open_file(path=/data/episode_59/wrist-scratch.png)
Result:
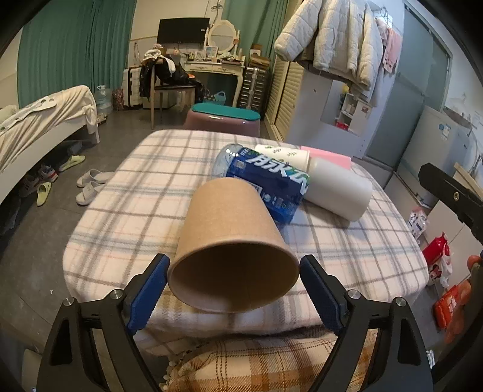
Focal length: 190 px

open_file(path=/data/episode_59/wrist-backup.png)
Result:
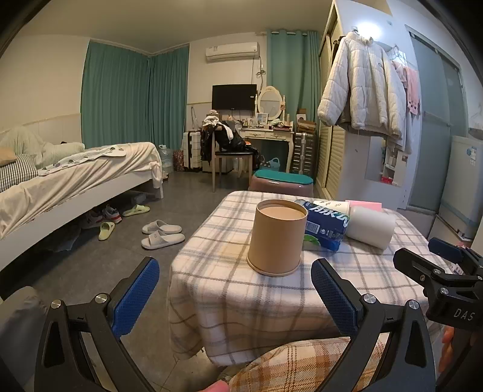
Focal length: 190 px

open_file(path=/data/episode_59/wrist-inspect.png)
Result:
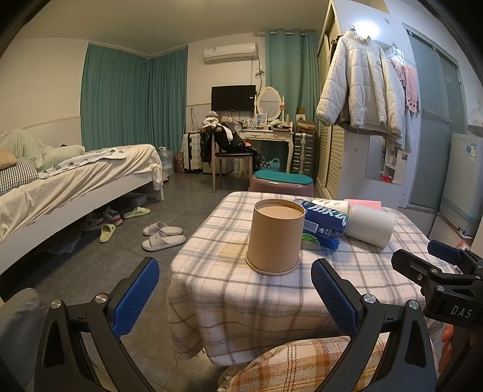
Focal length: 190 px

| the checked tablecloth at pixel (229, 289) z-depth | 22.7 cm. |
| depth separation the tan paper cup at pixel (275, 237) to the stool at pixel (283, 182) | 64.3 cm. |
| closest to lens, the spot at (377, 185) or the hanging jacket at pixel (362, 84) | The hanging jacket at pixel (362, 84). |
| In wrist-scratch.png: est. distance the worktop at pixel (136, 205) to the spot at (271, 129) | 186.8 cm. |
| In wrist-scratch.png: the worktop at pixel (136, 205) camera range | 21.6 cm. |
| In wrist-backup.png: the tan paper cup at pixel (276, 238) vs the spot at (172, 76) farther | The spot at (172, 76). |
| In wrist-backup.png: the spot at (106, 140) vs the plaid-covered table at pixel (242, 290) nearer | The plaid-covered table at pixel (242, 290). |
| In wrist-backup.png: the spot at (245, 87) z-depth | 247.5 cm. |
